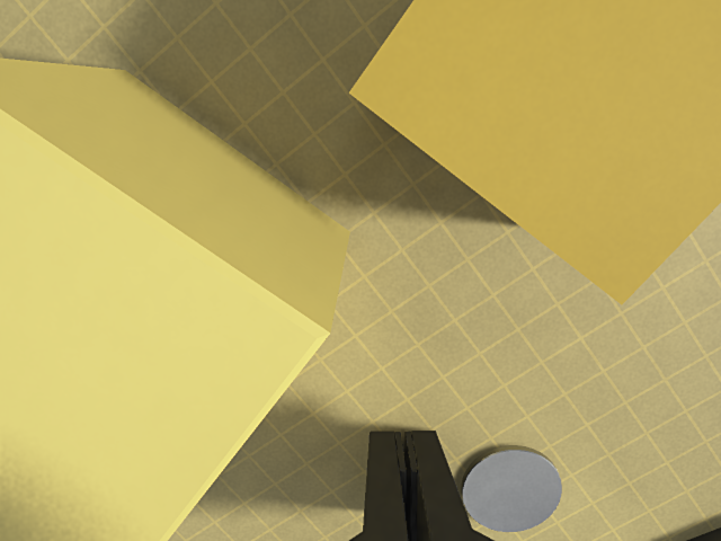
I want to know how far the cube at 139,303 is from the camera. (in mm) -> 63 mm
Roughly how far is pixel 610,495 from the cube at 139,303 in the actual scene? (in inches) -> 4.6 in
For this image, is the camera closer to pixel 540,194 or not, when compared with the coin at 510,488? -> yes
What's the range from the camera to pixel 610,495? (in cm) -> 13.0 cm
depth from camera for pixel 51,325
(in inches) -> 2.5 in
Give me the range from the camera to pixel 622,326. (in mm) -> 117 mm
